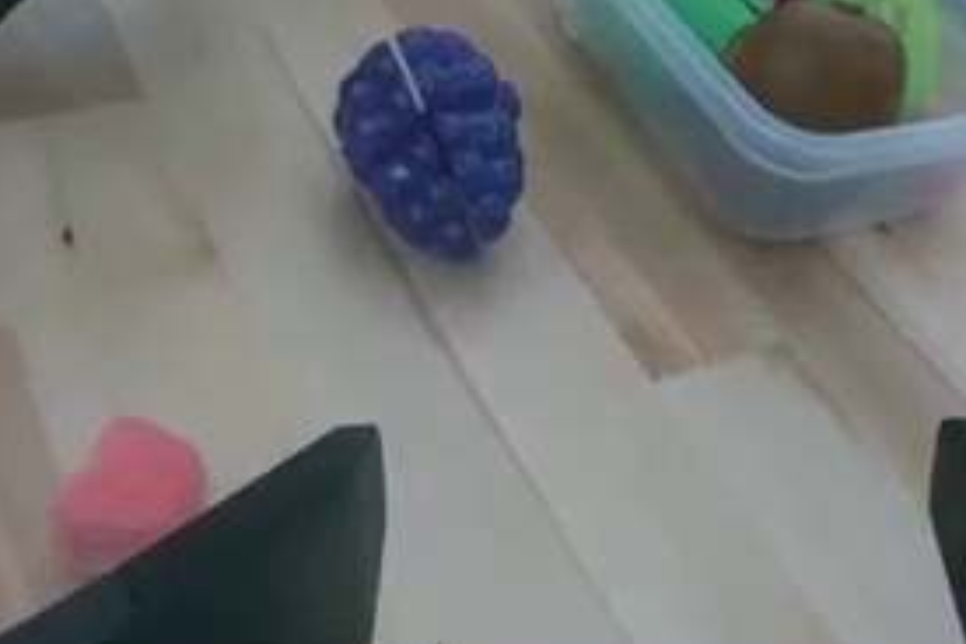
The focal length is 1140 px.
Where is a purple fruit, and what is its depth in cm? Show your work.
Pixel: (428, 110)
Opposite edges: (360, 64), (508, 213)
Size in the image = sqrt((508 - 360)^2 + (213 - 64)^2) = 210 px
True size ≈ 5.6 cm
Distance from the camera = focal length * true size / size in the image = 1140 * 5.6 / 210 = 30.4 cm
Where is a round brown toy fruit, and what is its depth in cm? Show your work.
Pixel: (817, 57)
Opposite edges: (729, 64), (904, 64)
Size in the image = 904 - 729 = 175 px
True size ≈ 4.6 cm
Distance from the camera = focal length * true size / size in the image = 1140 * 4.6 / 175 = 30.0 cm
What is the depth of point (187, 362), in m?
0.271
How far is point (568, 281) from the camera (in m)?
0.314
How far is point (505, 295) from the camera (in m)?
0.307
